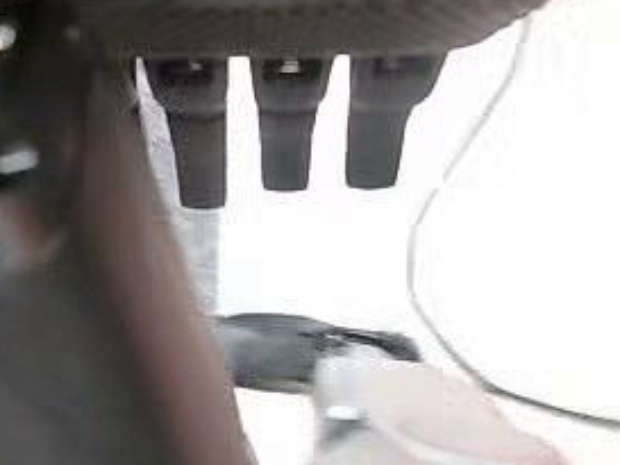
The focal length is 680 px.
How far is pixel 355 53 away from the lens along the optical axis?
0.243ft

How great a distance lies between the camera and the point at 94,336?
61 millimetres

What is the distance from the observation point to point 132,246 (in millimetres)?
62

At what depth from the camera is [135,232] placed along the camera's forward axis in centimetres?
6.3

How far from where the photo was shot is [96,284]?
0.06 m

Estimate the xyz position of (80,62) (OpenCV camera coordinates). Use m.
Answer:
(-0.019, -0.014, 0.056)

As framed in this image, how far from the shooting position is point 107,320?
0.06 metres

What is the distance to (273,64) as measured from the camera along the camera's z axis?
121mm

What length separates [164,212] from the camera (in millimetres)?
74

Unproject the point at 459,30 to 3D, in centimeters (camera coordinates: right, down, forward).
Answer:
(1.5, -2.0, 7.2)

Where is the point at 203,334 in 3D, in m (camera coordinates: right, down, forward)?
(-0.014, 0.013, 0.085)

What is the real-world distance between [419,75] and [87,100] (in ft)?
0.26

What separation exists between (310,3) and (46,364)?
3.9 centimetres

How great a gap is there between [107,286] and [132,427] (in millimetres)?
17

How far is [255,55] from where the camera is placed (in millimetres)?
72
